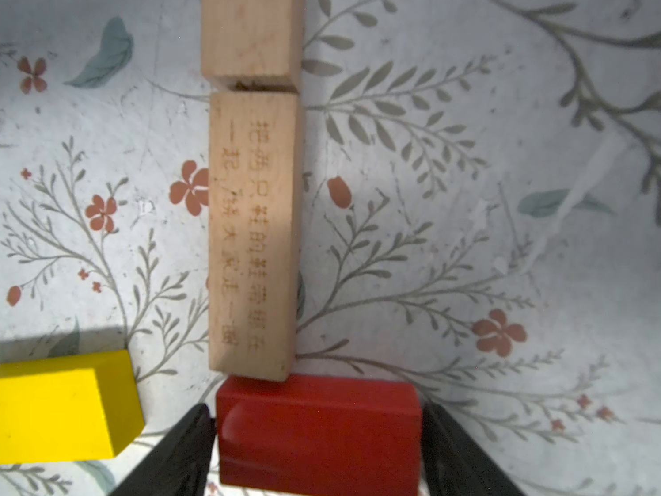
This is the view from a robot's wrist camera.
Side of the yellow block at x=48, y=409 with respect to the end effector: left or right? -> left
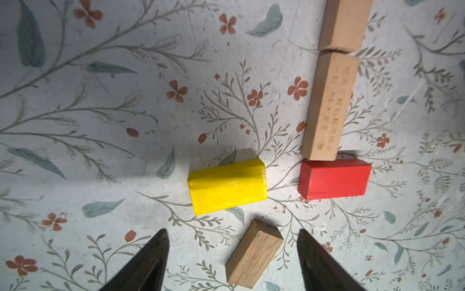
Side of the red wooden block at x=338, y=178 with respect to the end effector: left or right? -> right
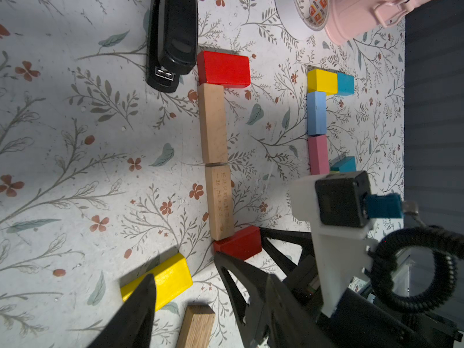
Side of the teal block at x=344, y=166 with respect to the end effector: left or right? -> right
